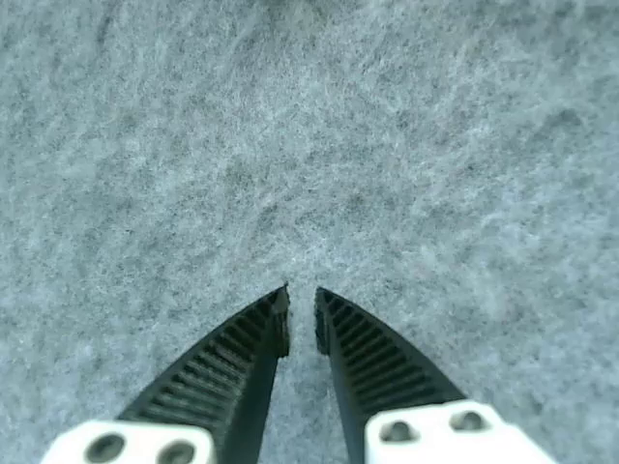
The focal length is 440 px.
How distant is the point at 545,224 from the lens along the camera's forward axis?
0.120 metres

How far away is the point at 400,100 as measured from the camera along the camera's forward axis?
0.131 m

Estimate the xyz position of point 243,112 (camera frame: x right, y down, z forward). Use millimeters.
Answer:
(-22, -40, 146)

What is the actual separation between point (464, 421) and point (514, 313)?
56 mm

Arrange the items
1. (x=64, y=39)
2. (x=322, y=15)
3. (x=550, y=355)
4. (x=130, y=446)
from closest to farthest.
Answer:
(x=130, y=446), (x=550, y=355), (x=322, y=15), (x=64, y=39)

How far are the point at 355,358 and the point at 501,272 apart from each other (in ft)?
0.175

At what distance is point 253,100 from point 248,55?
1.5cm

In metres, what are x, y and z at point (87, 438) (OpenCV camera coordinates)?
(-0.036, 0.034, 0.071)

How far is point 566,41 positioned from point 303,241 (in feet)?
0.304

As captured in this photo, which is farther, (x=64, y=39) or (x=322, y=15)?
(x=64, y=39)

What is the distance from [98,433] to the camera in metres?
0.072

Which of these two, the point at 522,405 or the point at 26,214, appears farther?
the point at 26,214

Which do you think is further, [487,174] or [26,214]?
[26,214]

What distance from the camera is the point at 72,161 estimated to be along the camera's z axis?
0.537 ft

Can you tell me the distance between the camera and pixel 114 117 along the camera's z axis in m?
0.160

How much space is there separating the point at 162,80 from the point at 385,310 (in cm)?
11.0

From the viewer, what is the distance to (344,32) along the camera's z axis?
0.450ft

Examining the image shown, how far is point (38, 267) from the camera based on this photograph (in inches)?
6.54

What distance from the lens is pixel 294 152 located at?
0.140m

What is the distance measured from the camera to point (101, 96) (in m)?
0.162

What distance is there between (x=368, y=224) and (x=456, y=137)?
36mm

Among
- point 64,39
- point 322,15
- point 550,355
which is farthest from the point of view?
point 64,39

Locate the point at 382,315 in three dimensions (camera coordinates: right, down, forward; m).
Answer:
(0.022, 0.025, 0.130)
